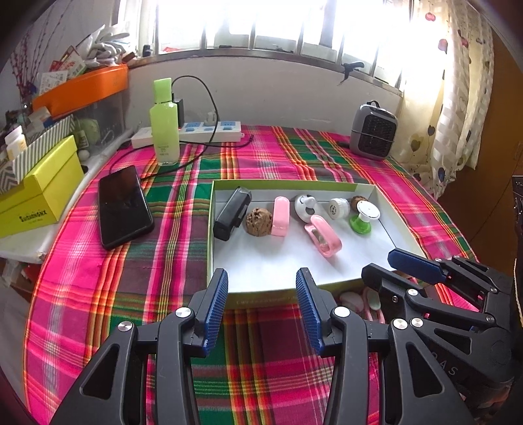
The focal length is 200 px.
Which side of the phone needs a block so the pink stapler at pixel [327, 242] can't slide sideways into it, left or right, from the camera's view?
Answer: right
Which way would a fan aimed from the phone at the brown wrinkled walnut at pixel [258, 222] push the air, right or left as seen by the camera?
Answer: right
